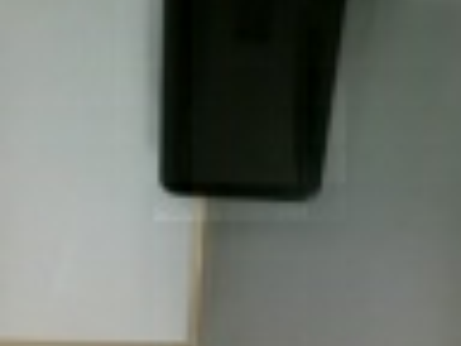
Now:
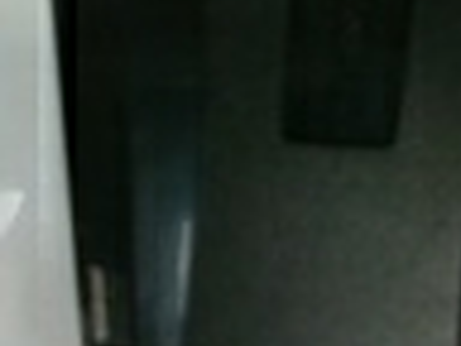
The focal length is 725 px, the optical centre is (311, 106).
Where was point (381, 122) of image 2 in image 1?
[267, 26]
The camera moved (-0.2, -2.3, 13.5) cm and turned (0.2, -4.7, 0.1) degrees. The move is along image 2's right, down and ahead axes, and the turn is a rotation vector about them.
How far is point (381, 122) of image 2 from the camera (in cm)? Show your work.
Match in image 1: (267, 26)
Lens distortion: small
Without the rotation = (267, 26) rotated by (-0.2, 4.7, -0.1) degrees = (326, 29)
Disparity in y = 29 - 122 = -93 px
Pixels from centre = 29 - 106 = -77 px
Depth = (focal length * move down - pixels from centre * move ahead) / disparity = (725 * (-2.3) - (-77) * 13.5) / (-93) = (-1667.5 - (-1039.5)) / (-93) = -628 / (-93) = 6.8 cm
